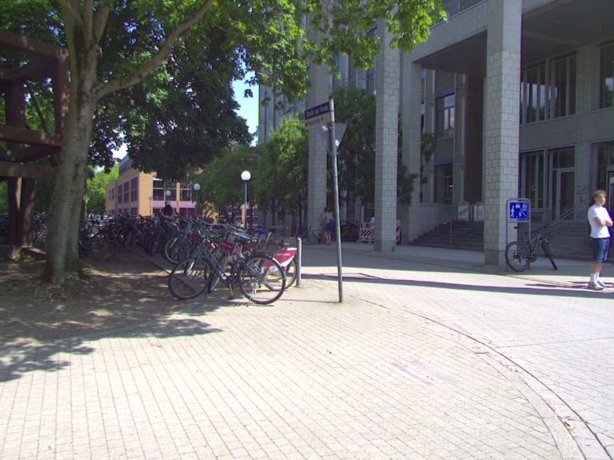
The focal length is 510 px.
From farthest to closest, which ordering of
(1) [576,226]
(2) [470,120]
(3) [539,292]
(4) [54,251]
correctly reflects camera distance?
(2) [470,120], (1) [576,226], (3) [539,292], (4) [54,251]

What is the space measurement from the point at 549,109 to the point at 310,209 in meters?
12.4

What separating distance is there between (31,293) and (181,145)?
1016cm

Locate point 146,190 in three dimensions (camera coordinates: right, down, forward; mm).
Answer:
(-24141, -5775, 75107)

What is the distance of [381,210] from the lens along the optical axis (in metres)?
19.3

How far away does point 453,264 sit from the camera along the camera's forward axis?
1465cm

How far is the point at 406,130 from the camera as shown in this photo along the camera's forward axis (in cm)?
2663

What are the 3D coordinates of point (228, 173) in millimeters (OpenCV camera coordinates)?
(-6999, -4839, 44778)

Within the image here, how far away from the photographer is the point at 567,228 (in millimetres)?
21070

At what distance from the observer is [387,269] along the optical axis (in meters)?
12.6

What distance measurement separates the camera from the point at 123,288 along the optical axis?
780cm

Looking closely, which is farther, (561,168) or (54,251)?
(561,168)

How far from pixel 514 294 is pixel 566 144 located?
18428mm

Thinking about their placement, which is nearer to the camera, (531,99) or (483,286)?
(483,286)

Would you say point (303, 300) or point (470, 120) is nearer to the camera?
point (303, 300)

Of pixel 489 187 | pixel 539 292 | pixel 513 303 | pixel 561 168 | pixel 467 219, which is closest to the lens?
pixel 513 303

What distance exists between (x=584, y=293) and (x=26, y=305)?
30.9ft

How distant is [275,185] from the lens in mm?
33371

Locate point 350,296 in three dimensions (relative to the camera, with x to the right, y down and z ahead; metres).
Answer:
(0.67, 1.01, 8.27)

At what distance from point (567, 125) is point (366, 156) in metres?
9.20

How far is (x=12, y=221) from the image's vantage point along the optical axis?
38.9 ft

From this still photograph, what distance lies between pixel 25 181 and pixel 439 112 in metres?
25.6

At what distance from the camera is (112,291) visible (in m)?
7.44
